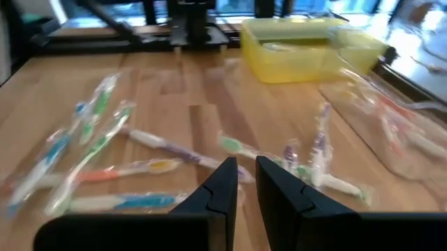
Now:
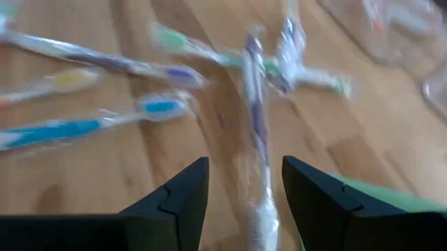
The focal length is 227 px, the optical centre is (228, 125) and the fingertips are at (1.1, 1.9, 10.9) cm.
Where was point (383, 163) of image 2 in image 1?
out of view
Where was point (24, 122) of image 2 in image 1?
[125, 191]
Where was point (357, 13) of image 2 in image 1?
[378, 135]
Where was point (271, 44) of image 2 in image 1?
[304, 155]
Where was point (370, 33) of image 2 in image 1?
[390, 154]
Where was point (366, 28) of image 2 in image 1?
[386, 149]
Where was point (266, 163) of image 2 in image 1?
out of view
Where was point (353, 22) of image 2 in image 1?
[374, 143]
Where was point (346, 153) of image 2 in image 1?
out of view
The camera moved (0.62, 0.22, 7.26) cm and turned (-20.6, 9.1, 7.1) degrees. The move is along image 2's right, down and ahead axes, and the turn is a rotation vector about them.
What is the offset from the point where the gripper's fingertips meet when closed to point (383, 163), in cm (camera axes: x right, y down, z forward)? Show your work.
Same point in image 1: out of view, so can't triangulate
Depth by eye: about 17.7 cm
Right of the camera = (x - centre x) * depth / focal length = (383 - 228) * 17.7 / 227 = 12.1 cm
Down from the camera = (y - centre y) * depth / focal length = (163 - 125) * 17.7 / 227 = 3.0 cm
Offset = (right, down, depth) - fingertips = (12.1, 3.0, 17.7) - (1.1, 1.9, 10.9) = (11.0, 1.1, 6.8) cm
Between the fingers? no
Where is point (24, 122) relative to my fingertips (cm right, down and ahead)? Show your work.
Same point in image 1: (125, 191)
Lens distortion: small
With the camera's turn undone = (125, 191) rotated by (20.6, -9.1, -7.1) degrees = (89, 124)
Disparity in x = 89 - 24 = 65 px
Pixels from centre = 89 - 228 = -139 px
Depth = (focal length * move right - pixels from centre * move ahead) / disparity = (227 * 0.62 - (-139) * 7.26) / 65 = (140.74 - (-1009.14)) / 65 = 1149.88 / 65 = 17.7 cm
Right of the camera: about -16.1 cm
Down from the camera: about -0.2 cm
Offset = (right, down, depth) - fingertips = (-16.1, -0.2, 17.7) - (1.1, 1.9, 10.9) = (-17.2, -2.1, 6.8) cm
Between the fingers? no
